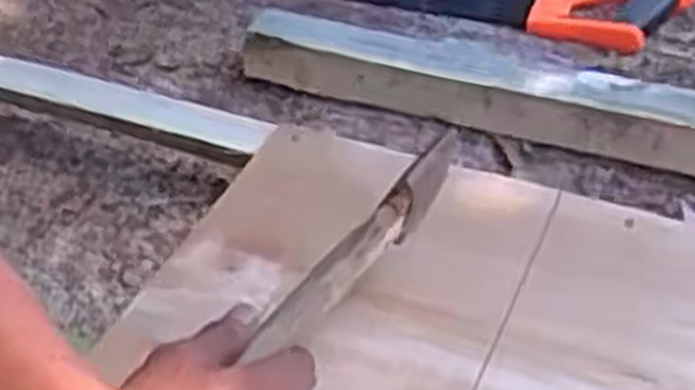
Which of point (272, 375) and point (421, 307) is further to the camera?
point (421, 307)

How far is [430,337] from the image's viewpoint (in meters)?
0.57

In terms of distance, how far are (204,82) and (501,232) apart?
1.195ft

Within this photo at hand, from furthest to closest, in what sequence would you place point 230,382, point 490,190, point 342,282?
point 490,190 > point 342,282 > point 230,382

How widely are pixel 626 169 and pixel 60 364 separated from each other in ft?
2.05

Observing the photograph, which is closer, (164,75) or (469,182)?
(469,182)

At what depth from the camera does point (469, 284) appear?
59.6cm

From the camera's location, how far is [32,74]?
790 millimetres

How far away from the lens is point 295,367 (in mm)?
493

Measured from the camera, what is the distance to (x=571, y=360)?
0.56 meters

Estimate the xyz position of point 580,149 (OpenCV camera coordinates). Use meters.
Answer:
(0.171, -0.035, 0.804)

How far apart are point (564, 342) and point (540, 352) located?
0.01 metres

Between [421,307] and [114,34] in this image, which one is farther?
[114,34]

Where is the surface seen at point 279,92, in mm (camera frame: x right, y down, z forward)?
(-58, -86, 877)

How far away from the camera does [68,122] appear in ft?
2.65

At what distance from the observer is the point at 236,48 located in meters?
0.95

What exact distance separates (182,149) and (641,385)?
36.6cm

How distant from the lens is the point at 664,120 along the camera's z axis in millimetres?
783

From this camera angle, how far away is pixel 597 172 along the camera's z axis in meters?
0.80

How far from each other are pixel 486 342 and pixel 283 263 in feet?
0.41

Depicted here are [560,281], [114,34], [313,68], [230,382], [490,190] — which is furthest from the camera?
[114,34]

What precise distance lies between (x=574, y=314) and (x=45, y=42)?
593mm

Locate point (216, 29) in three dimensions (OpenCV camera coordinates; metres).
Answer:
(-0.122, -0.155, 0.964)
